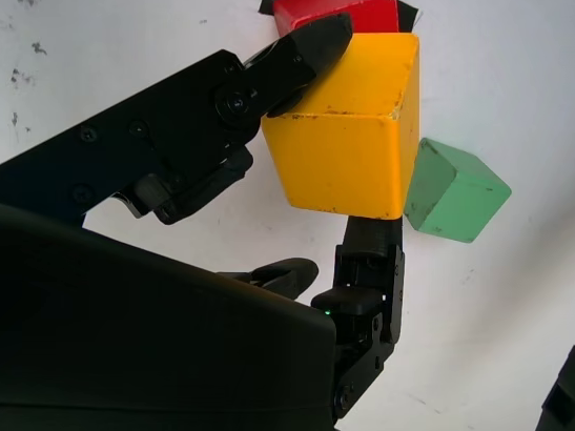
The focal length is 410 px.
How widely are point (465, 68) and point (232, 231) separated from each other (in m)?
0.19

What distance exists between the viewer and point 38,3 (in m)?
0.19

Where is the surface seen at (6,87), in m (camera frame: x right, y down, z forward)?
(-0.143, -0.065, 0.213)

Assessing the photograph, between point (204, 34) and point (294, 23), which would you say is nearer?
point (294, 23)

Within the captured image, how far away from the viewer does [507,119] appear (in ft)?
0.93

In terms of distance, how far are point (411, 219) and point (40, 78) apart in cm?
22.8

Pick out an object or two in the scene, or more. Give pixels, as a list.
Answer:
- red block (339, 5)
- yellow block (349, 123)

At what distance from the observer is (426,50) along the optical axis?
242 mm

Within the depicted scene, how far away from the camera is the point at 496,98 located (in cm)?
27.1

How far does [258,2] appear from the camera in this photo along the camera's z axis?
21.0 centimetres

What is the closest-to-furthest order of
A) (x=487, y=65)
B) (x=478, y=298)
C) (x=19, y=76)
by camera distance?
(x=19, y=76), (x=487, y=65), (x=478, y=298)

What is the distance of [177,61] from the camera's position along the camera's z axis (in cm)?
22.0

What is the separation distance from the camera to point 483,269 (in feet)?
1.25

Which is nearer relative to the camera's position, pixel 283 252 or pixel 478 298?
pixel 283 252

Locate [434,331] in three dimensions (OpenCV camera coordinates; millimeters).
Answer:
(156, 123, 431)

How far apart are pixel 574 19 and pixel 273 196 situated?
0.22 metres

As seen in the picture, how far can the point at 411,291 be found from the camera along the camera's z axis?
38.2 centimetres

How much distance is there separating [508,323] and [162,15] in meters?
0.45
